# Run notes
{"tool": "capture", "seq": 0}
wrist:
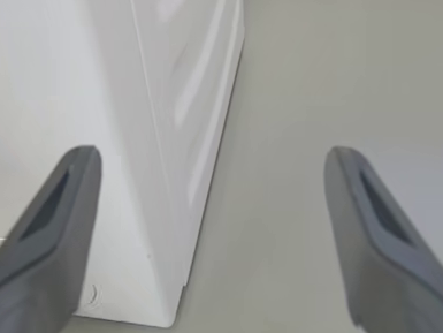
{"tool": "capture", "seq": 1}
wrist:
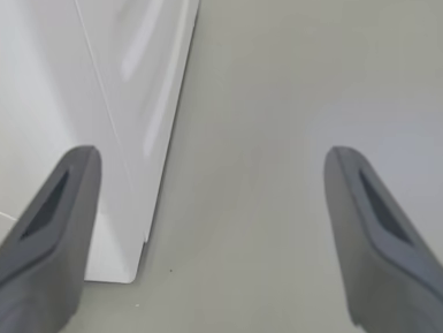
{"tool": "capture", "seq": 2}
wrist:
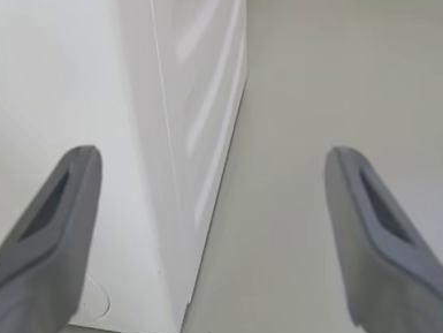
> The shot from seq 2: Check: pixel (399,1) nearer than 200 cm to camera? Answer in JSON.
{"answer": true}
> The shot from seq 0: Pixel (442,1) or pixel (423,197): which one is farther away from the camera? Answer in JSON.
{"answer": "pixel (442,1)"}
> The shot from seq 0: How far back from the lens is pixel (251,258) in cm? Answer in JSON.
{"answer_cm": 53.0}
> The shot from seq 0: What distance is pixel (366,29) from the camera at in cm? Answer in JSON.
{"answer_cm": 75.8}
